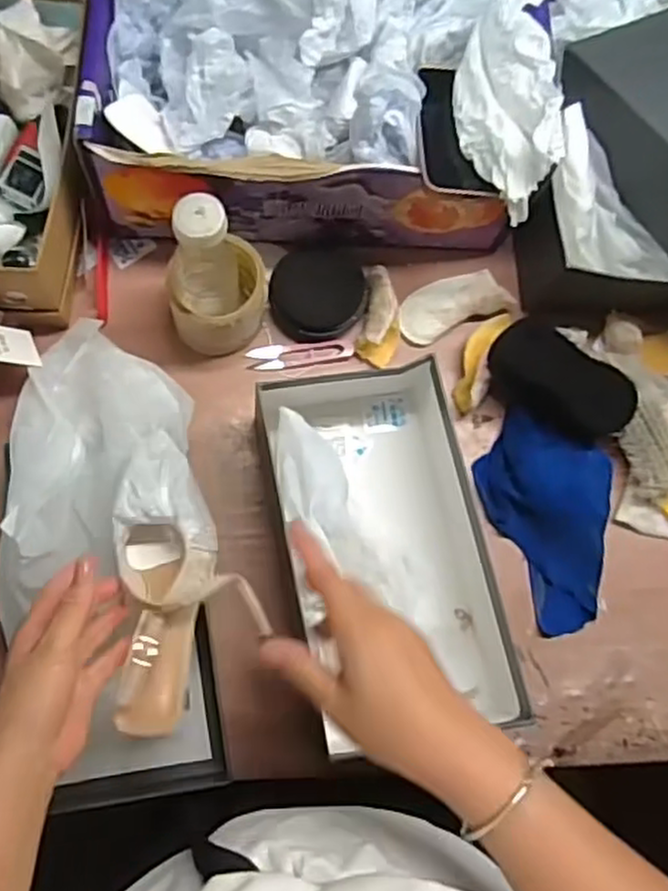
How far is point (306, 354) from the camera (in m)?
0.694
